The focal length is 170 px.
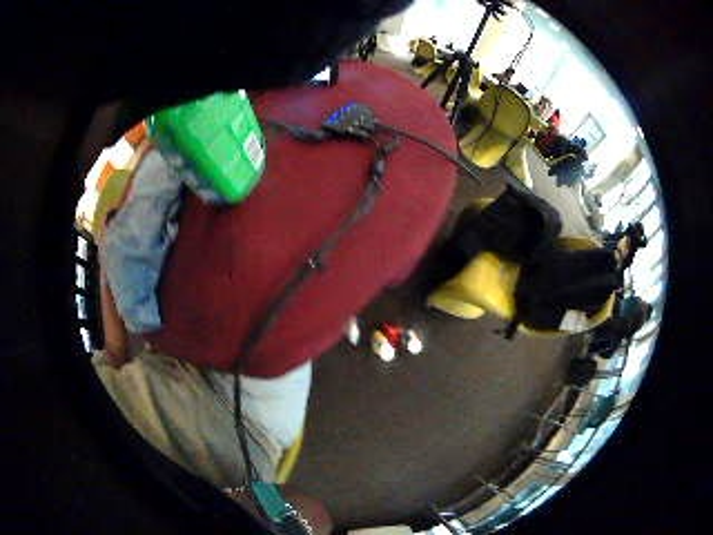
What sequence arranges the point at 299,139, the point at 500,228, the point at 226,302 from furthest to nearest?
the point at 500,228
the point at 299,139
the point at 226,302

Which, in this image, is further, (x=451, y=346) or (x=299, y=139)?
(x=451, y=346)

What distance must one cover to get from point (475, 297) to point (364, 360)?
72.0 cm

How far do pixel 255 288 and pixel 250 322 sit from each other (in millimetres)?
33

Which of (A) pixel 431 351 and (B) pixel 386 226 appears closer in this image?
(B) pixel 386 226

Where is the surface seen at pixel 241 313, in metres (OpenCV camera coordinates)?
(-0.115, 0.053, 0.135)

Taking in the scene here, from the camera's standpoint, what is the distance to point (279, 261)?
0.487 feet

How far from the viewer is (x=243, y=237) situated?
148mm

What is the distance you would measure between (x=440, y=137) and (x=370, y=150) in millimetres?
130

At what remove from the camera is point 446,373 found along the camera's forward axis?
0.851 m

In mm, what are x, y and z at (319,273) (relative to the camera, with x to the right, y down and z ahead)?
(-38, 14, 147)

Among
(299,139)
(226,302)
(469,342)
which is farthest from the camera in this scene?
(469,342)

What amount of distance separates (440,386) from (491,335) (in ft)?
1.608

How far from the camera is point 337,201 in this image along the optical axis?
168 millimetres

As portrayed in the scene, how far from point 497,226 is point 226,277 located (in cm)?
75.8

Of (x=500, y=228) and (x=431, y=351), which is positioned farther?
(x=431, y=351)

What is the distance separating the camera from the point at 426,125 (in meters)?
0.213

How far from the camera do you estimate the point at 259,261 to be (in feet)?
0.478

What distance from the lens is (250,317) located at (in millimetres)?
136

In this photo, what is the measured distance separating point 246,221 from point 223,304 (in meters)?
0.087

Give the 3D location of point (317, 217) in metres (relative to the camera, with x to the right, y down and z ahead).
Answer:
(-0.044, -0.040, 0.162)

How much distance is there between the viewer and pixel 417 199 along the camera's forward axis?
17.9 centimetres

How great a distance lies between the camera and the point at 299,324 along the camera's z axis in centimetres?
14.3
